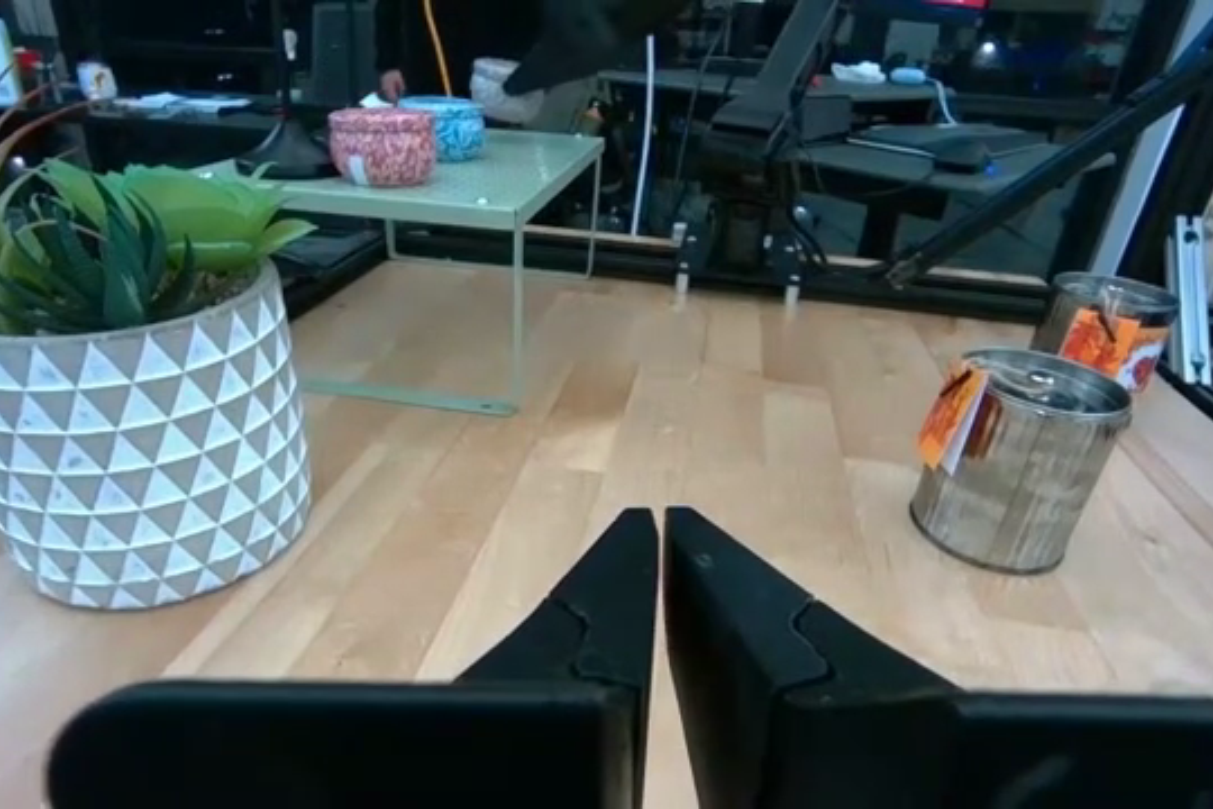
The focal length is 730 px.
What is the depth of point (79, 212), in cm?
25.7
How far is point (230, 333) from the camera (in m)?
0.279
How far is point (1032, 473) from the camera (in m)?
0.328
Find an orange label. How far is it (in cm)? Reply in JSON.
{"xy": [951, 414], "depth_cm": 35.0}
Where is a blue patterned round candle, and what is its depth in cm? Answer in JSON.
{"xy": [457, 113], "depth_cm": 51.1}
